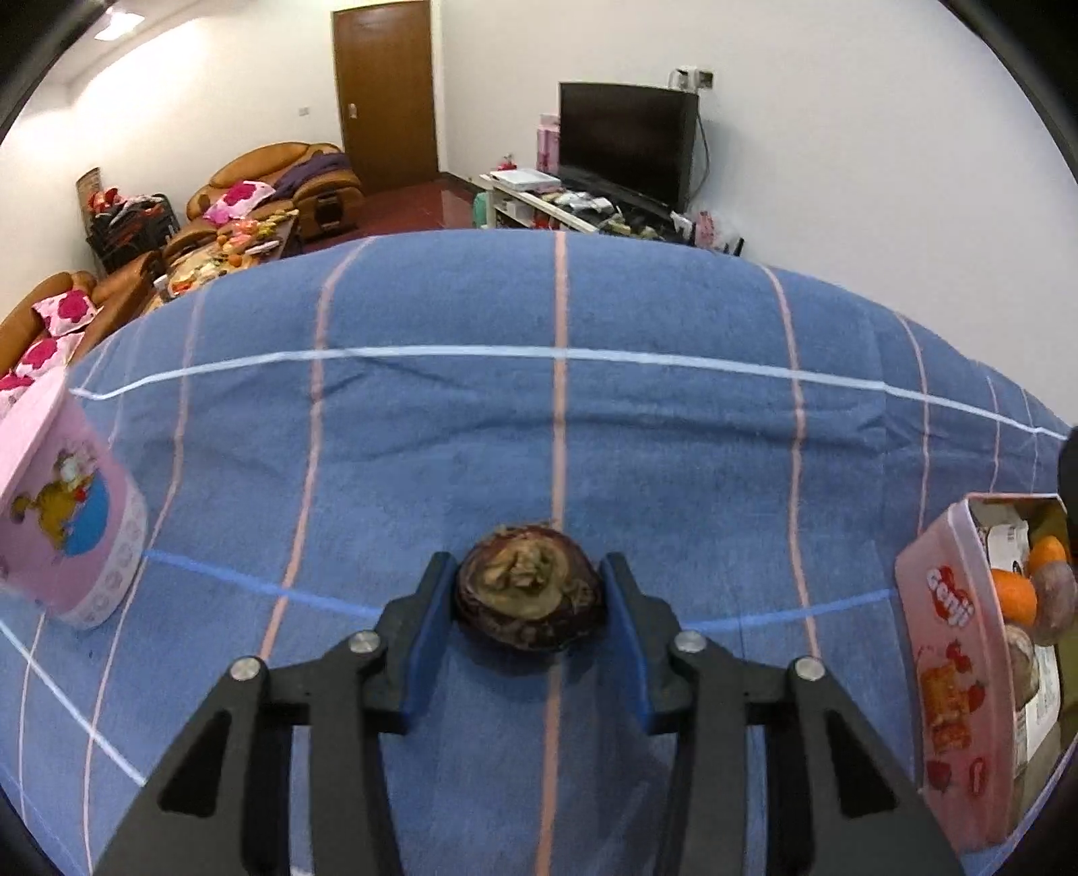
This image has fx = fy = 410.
Q: As the frame is displayed, does the blue checked cloth at pixel <672, 431> sit down or up from the dark mangosteen at pixel <529, 585>?
A: up
Q: Is the dark mangosteen at pixel <529, 585> narrower than 6.8 cm or not?
A: yep
